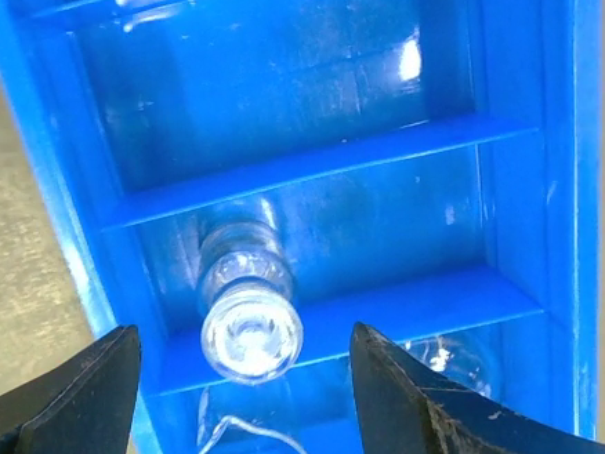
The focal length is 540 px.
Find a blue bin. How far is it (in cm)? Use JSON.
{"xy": [68, 202], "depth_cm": 19.1}
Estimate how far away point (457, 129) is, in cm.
23.7
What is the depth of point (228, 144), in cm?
26.7
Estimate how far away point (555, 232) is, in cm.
22.1
